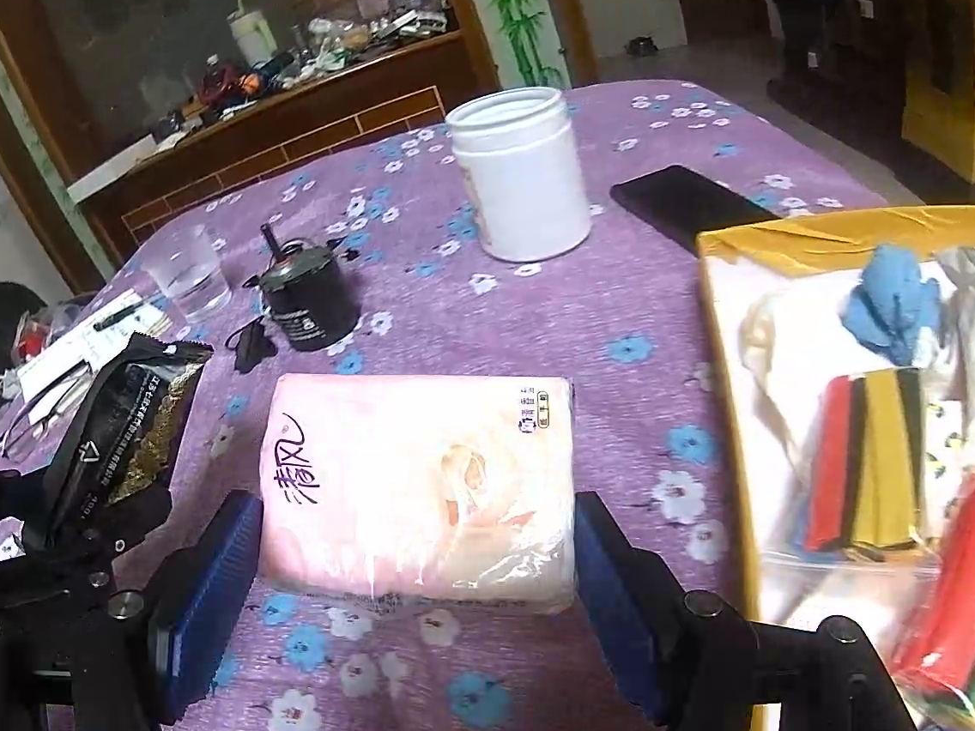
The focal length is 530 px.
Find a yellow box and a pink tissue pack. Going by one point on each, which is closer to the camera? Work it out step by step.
Yellow box: at (731, 389), depth ≈ 17.2 cm
Pink tissue pack: at (418, 483), depth ≈ 11.2 cm
Comparison: 11.2 < 17.2
Answer: pink tissue pack
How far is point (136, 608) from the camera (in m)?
0.073
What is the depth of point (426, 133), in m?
0.676
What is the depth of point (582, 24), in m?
1.040
